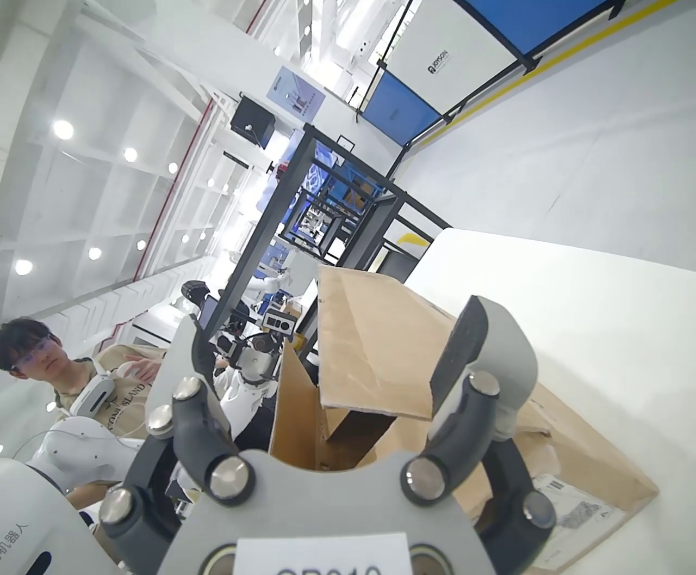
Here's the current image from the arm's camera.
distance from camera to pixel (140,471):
0.06m
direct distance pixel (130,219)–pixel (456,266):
5.62m
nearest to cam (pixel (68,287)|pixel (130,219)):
pixel (68,287)
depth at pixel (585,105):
1.29m
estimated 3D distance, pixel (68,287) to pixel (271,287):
4.24m
